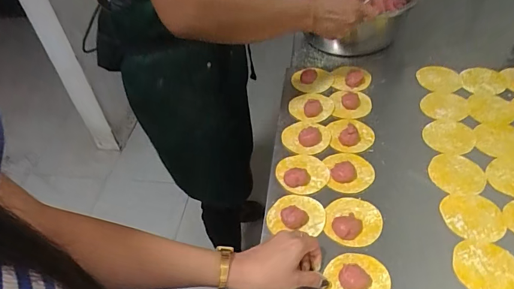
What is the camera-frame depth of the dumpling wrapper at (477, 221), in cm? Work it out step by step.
Edge pixels: (439, 212), (504, 222)
True size across the view ≈ 9.5 cm
Size in pixels = sqrt((504 - 439)^2 + (222 - 212)^2) = 66 px
Focal length ≈ 390 px
Distance from the camera = focal length * true size / size in pixels = 390 * 9.5 / 66 = 56.1 cm
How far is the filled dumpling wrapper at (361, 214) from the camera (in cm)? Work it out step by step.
Edge pixels: (325, 223), (383, 223)
True size across the view ≈ 8.6 cm
Size in pixels = 383 - 325 = 58 px
Distance from the camera = focal length * true size / size in pixels = 390 * 8.6 / 58 = 57.8 cm
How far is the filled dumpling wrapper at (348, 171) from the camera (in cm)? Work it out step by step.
Edge pixels: (330, 173), (375, 173)
True size across the view ≈ 7.4 cm
Size in pixels = 375 - 330 = 45 px
Distance from the camera = focal length * true size / size in pixels = 390 * 7.4 / 45 = 64.1 cm
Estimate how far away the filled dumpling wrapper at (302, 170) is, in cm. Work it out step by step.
Edge pixels: (275, 174), (330, 174)
True size across the view ≈ 8.9 cm
Size in pixels = 330 - 275 = 55 px
Distance from the camera = focal length * true size / size in pixels = 390 * 8.9 / 55 = 63.1 cm
